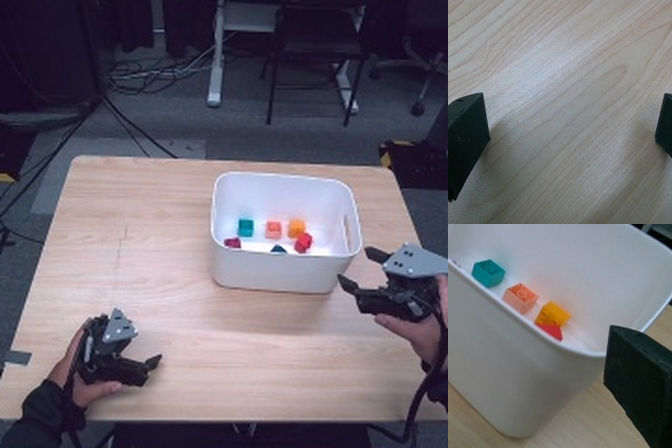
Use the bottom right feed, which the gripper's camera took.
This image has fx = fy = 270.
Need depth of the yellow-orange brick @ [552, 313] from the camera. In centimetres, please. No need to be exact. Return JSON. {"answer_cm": 31}
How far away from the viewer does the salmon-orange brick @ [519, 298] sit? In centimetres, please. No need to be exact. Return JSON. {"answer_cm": 33}
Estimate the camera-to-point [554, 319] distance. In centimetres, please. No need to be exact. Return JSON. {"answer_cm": 31}
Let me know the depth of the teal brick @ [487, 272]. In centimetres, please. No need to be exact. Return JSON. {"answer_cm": 34}
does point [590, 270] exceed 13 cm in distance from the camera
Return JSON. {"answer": true}
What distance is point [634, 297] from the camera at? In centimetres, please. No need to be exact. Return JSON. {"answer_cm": 28}
